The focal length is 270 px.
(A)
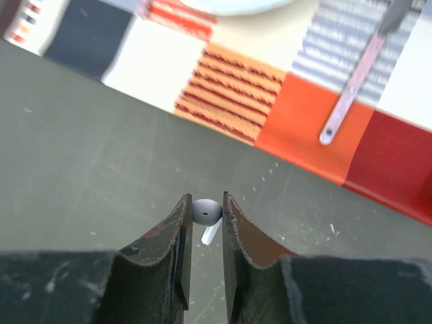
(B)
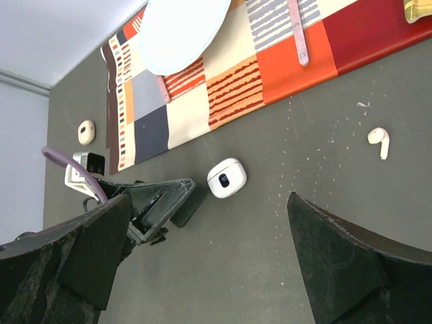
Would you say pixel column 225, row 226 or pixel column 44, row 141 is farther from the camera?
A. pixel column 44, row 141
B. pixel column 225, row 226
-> A
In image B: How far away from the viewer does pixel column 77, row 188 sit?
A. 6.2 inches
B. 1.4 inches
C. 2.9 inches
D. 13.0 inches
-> D
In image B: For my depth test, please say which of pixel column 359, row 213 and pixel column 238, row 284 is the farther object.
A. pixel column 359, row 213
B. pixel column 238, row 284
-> B
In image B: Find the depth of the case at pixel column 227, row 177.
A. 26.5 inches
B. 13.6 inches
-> B
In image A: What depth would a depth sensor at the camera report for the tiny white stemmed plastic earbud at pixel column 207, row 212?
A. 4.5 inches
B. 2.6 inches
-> A
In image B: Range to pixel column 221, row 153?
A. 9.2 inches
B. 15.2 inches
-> B
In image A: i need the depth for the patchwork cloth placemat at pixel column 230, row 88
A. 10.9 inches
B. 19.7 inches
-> A
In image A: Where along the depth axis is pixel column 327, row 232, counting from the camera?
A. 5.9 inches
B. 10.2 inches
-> B
